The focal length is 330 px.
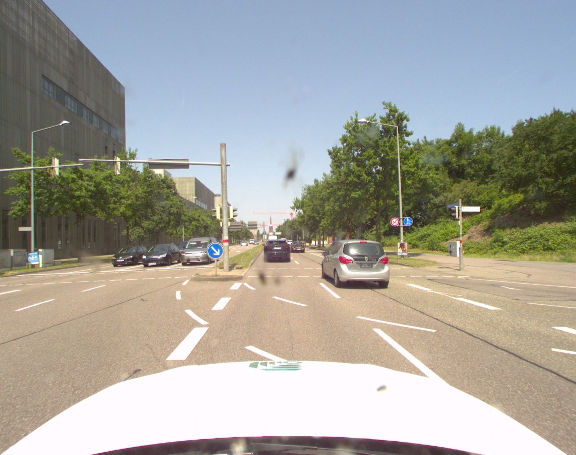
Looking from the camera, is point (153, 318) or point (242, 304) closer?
point (153, 318)

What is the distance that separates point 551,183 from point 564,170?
1.61 metres

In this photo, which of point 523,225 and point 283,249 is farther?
point 523,225

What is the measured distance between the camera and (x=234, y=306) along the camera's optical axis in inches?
290

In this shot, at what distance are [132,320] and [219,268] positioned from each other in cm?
1083

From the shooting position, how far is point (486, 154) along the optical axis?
131 feet

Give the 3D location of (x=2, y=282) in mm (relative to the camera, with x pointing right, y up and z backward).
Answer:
(-13196, -2531, -14283)

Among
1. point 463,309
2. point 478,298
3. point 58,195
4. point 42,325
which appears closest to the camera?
point 42,325

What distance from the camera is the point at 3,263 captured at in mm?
19157

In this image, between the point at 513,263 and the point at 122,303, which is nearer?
the point at 122,303

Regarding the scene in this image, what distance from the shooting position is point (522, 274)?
48.5ft

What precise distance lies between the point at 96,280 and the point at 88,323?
343 inches

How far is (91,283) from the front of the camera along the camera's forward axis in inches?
496

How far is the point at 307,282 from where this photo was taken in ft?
39.4

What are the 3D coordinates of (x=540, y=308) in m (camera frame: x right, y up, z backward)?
(5.36, -1.73, -7.25)

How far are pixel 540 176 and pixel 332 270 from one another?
21.8 m

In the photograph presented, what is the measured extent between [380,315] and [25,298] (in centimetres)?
1012

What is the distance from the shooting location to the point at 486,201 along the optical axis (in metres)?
33.4

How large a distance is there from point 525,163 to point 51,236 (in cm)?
4426

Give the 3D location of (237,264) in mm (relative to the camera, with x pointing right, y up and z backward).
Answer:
(-2919, -2098, -18314)

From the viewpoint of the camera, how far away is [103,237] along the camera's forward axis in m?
44.3

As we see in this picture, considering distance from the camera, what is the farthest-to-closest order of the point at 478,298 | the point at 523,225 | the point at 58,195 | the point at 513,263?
the point at 523,225
the point at 58,195
the point at 513,263
the point at 478,298

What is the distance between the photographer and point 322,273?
15.2 metres
